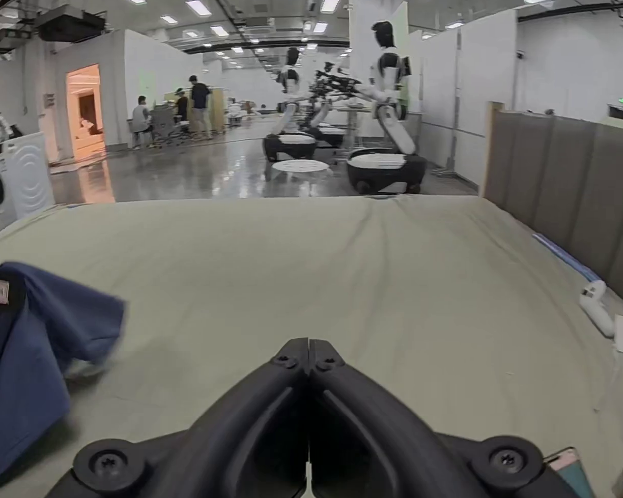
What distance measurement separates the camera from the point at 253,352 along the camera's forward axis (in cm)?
38.6

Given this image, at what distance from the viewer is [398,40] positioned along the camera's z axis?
276.5 cm

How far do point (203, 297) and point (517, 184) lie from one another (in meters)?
0.97

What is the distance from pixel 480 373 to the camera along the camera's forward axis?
0.33 meters

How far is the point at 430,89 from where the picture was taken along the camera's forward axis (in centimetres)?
333.3

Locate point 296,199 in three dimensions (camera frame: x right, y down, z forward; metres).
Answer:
(-0.053, -0.173, 1.004)

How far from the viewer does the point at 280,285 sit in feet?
1.75

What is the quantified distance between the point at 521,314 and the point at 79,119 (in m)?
9.05

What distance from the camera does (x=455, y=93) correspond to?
9.094 ft

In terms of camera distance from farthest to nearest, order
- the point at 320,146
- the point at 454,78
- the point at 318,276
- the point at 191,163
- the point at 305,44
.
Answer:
1. the point at 305,44
2. the point at 320,146
3. the point at 191,163
4. the point at 454,78
5. the point at 318,276

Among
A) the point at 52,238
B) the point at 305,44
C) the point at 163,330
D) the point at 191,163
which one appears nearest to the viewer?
the point at 163,330

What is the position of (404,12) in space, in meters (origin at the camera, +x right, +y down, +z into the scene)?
(1.139, -2.763, 2.545)

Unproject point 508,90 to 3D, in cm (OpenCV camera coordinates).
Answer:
(173.1, -132.1, 187.4)

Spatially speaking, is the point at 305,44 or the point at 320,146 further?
the point at 305,44

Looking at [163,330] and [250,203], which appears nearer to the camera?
[163,330]

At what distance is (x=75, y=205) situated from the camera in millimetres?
973

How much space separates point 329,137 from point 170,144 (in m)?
3.91

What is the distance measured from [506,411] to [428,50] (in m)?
4.32

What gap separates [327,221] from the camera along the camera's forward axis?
0.81m

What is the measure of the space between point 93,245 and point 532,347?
1.01 metres

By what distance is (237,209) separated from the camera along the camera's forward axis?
0.91 m

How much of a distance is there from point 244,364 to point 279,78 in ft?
12.66

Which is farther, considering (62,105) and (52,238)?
(62,105)
